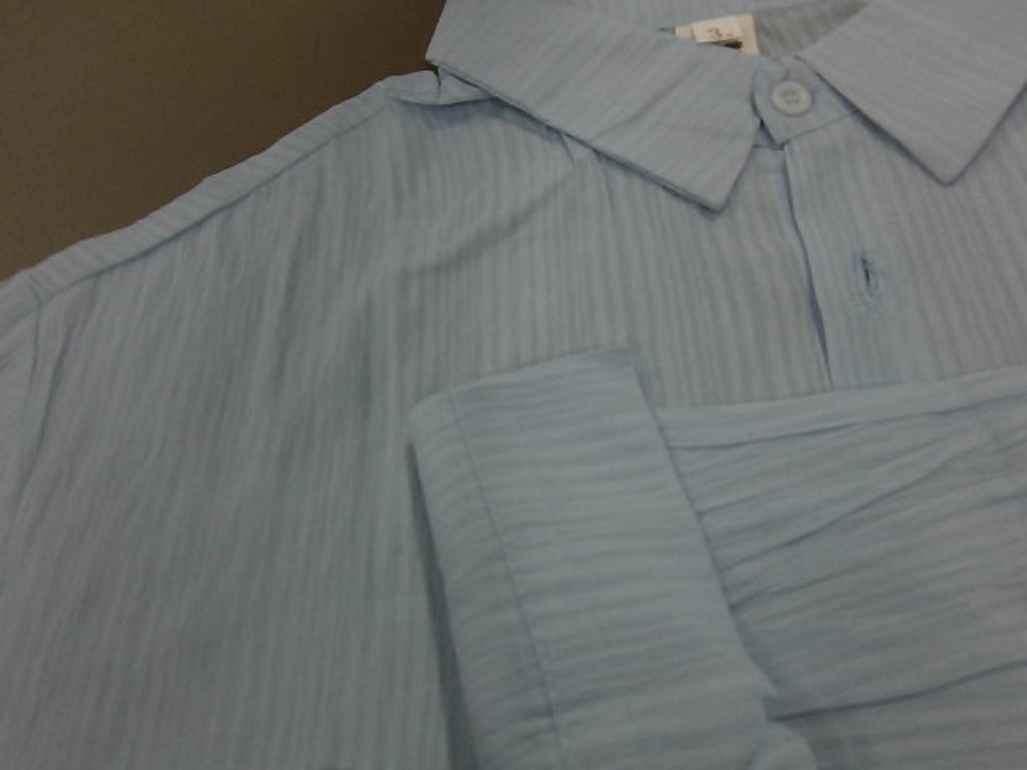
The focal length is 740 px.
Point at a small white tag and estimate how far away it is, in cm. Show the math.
Location: (729, 31)
Edge pixels: (676, 34), (755, 34)
Span in the image = 755 - 676 = 79 px
True span ≈ 2.6 cm
Distance from the camera = focal length · true span / span in the image = 740 · 2.6 / 79 = 24.4 cm
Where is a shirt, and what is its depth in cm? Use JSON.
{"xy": [597, 180], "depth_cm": 23.1}
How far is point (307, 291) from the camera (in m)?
0.23
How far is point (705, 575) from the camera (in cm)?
17.3
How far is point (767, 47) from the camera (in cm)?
24.5
